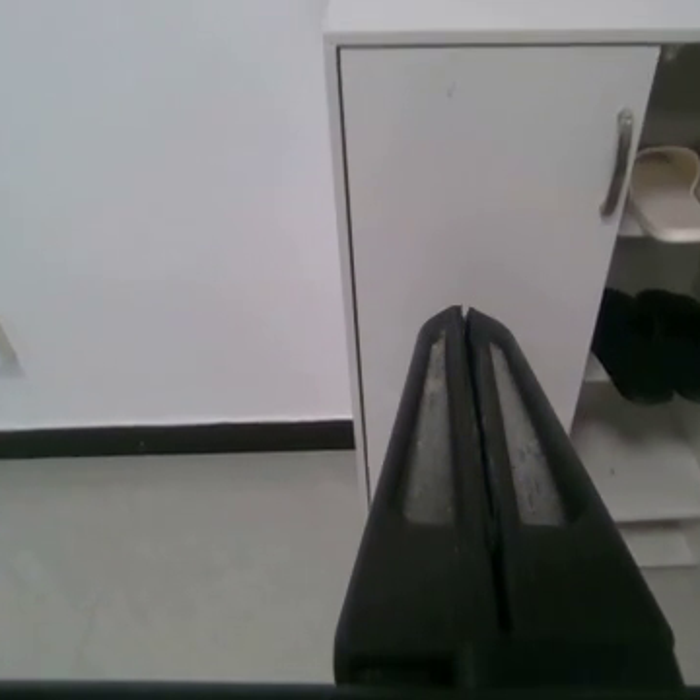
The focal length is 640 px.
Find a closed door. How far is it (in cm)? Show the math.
Position in the image: (485, 232)
Opposite edges: (355, 270), (607, 267)
Size in pixels = sqrt((607 - 355)^2 + (270 - 267)^2) = 252 px
True size: about 23.1 cm
Distance from the camera = focal length * true size / size in pixels = 640 * 23.1 / 252 = 58.7 cm
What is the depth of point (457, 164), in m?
0.509
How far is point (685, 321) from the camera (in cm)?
80.9
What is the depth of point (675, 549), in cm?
97.4
